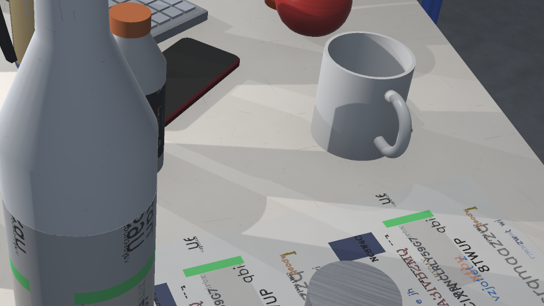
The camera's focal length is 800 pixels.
Tell me how far it is between the spot at <423, 221> and the mug @ <362, 100>. Roughly is fine. Say it as you would aloud. -> Four inches
Say the depth of the mug @ <362, 100>. Roughly is fine. Say it as you would aloud. -> Twenty-six inches
Of the spot at <336, 119> and the spot at <58, 173>, which sits deeper in the scene? -> The spot at <336, 119>
The spot at <78, 286> or the spot at <360, 217>: which one is farther away from the camera? -> The spot at <360, 217>
